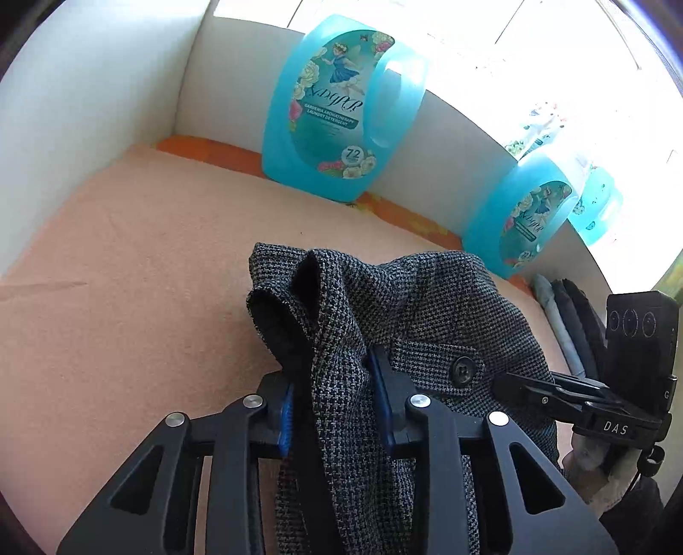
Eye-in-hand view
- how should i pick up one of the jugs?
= by its built-in handle, keeping it upright
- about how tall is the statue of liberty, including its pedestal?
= it's about 93 metres, or 305 feet, from the ground to the torch.
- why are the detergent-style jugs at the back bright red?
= they're actually light blue, not red.
- Between the spot at (171, 345) and the point at (426, 306), how far is it? Use cm. Just the number.
= 14.7
- Can you tell how far the spot at (465, 188) is from the camera? Use cm. Just the number.
= 35.9
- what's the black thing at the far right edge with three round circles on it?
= it looks like part of another gripper or robot device, with a black arm reaching toward the fabric.
- Find the depth of the point at (426, 306). Use cm. Just the number.
= 14.4
- Which is more close to camera, the spot at (438, 99) or the spot at (144, 282)?
= spot at (144, 282)
